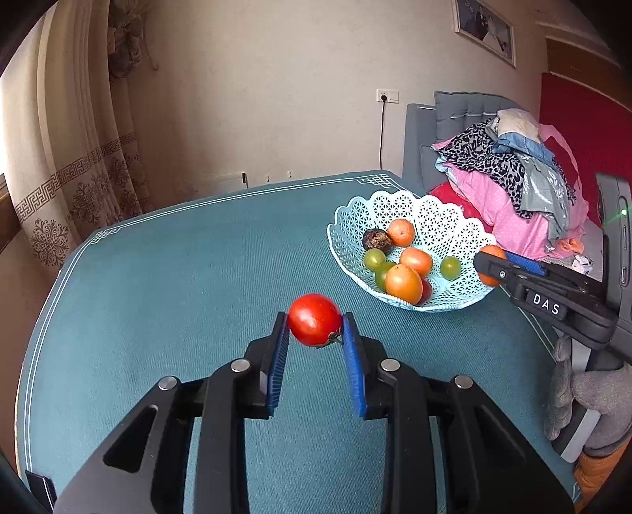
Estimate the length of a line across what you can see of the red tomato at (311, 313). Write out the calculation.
True span ≈ 2.7 cm
Endpoints: (304, 295), (325, 345)
Apparent span = √((325 − 304)² + (345 − 295)²) = 54 px
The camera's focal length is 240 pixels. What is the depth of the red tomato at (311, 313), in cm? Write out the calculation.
Distance = focal length × true span / apparent span = 240 × 2.7 / 54 = 12.0 cm
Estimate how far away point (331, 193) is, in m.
0.481
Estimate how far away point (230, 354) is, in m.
0.218
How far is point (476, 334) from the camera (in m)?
0.218
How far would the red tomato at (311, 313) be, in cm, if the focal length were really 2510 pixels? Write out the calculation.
Distance = focal length × true span / apparent span = 2510 × 2.7 / 54 = 125.5 cm
